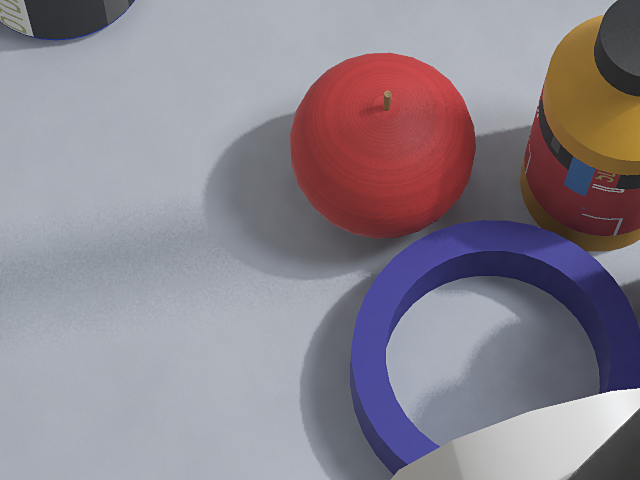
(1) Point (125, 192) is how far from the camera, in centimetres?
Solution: Estimated at 68.1 cm.
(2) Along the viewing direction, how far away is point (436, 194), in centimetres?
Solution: Point (436, 194) sits about 63.6 cm away.
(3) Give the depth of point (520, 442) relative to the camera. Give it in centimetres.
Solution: 45.0 cm.
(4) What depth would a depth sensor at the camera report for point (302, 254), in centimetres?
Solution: Roughly 67.3 cm.
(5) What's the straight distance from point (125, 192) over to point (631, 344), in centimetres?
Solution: Around 18.9 cm.
